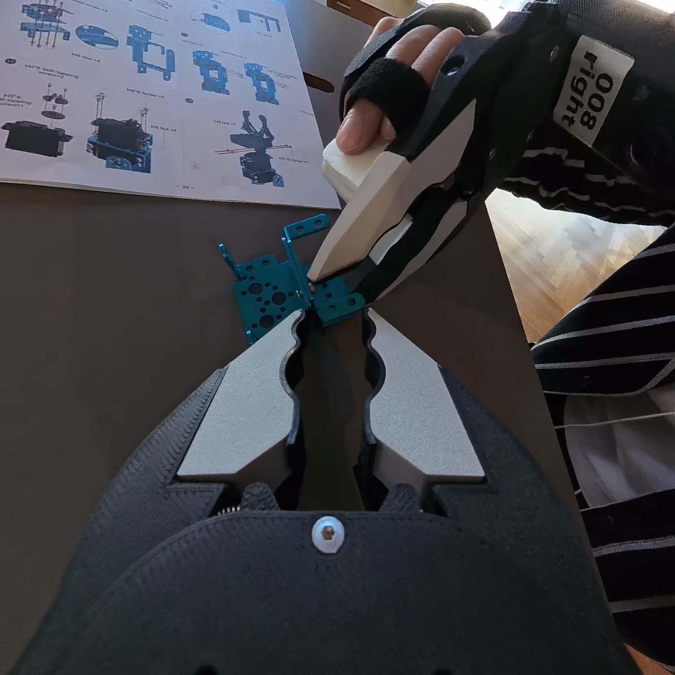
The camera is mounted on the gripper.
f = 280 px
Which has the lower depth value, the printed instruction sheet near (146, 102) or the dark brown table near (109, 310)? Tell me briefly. The dark brown table is the nearer one.
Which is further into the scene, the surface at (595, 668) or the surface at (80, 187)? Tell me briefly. The surface at (80, 187).
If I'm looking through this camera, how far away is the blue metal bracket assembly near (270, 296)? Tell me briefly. Roughly 15.9 cm from the viewpoint.
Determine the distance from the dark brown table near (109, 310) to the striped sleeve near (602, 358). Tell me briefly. Straight line: 39.0 cm.
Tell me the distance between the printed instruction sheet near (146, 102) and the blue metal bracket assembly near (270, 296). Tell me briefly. About 17.1 cm apart.
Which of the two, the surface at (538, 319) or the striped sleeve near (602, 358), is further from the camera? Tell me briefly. The farther one is the surface at (538, 319).
